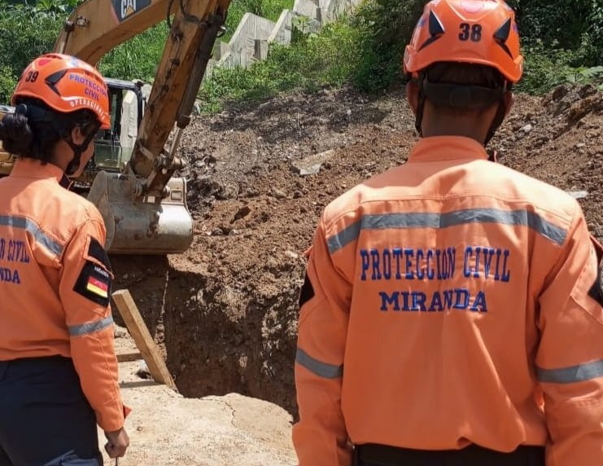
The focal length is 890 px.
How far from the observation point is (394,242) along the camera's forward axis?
2.06 metres

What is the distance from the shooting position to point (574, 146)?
9858 millimetres

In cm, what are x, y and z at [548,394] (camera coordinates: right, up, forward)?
(55, -36, 199)

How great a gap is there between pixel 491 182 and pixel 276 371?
294 inches

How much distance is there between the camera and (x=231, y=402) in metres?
7.36

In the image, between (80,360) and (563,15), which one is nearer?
(80,360)

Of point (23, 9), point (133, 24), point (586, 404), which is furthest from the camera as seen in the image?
point (23, 9)

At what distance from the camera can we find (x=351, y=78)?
606 inches

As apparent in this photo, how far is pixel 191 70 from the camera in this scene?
29.9ft

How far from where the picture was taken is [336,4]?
20.5 m

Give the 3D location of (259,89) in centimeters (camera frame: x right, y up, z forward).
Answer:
(-76, 261, 1627)

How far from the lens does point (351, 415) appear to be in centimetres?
212

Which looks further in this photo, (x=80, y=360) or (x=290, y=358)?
(x=290, y=358)

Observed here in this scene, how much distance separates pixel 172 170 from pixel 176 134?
0.40 metres

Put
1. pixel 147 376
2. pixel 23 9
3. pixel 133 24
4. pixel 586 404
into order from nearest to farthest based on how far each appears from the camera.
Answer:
pixel 586 404, pixel 147 376, pixel 133 24, pixel 23 9

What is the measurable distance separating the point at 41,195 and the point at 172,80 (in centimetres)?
635

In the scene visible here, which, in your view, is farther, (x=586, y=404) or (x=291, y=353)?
(x=291, y=353)

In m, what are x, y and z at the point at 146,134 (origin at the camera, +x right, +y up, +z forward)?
(-1.66, 1.06, 9.60)

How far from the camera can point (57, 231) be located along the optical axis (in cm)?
302

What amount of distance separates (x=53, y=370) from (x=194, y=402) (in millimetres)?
4270

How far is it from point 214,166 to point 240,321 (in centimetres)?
450

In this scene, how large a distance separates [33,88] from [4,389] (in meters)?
1.06

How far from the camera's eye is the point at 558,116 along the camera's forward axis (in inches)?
434
